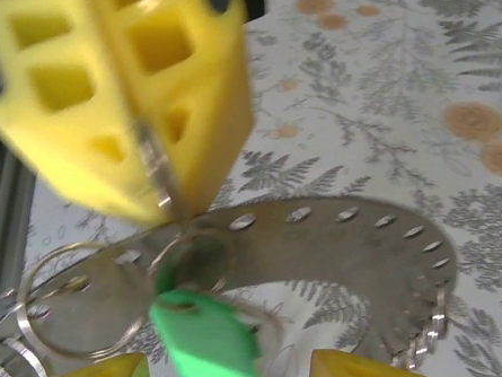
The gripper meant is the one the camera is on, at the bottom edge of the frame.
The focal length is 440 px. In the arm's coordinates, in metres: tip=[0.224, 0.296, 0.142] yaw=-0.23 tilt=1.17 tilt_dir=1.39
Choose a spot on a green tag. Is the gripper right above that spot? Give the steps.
Green tag: at (208, 351)
Where the gripper would land: (230, 373)
Offset right in the image ≈ -0.004 m
Offset up in the image ≈ 0.003 m
Image right, in the arm's axes = (cos(yaw), sin(yaw)) = (cos(-0.23), sin(-0.23)) = (0.974, -0.228)
Image up, in the arm's axes = (-sin(yaw), cos(yaw)) = (0.228, 0.974)
Move = offset right · image right + offset up · image up = -0.004 · (0.974, -0.228) + 0.003 · (0.228, 0.974) = (-0.003, 0.004) m
Goal = tip + move = (0.224, 0.296) + (-0.003, 0.004) = (0.221, 0.300) m
Distance to move = √((-0.003)² + 0.004²) = 0.005 m
Lined up (within 0.02 m)? 0.005 < 0.02, so yes
